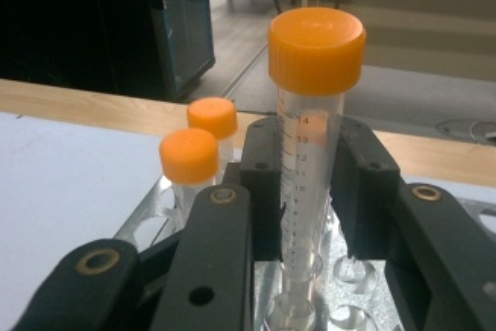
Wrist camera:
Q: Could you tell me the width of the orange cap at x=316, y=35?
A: 18 mm
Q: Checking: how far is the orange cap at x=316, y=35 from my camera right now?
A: 60 mm
